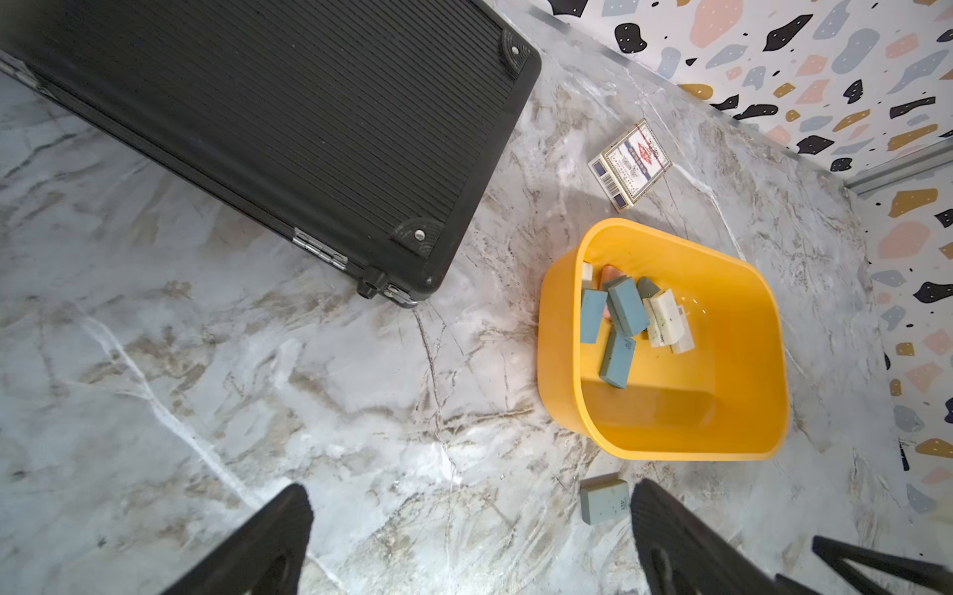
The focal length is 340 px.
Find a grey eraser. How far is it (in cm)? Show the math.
Location: (603, 499)
Edge pixels: (600, 482), (609, 519)
Apparent size = √((609 − 600)² + (519 − 482)²) = 38 px
Real size ≈ 3.0 cm
Distance from the camera = focal length × real size / apparent size = 340 × 3.0 / 38 = 26.8 cm
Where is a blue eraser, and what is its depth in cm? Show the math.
Location: (593, 298)
Edge pixels: (587, 343), (595, 290)
Apparent size = √((595 − 587)² + (343 − 290)²) = 54 px
Real size ≈ 4.3 cm
Distance from the camera = focal length × real size / apparent size = 340 × 4.3 / 54 = 27.1 cm
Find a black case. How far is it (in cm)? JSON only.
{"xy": [339, 114], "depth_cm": 18.8}
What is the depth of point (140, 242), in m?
0.193
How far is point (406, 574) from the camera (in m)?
0.220
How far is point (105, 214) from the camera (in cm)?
18.9
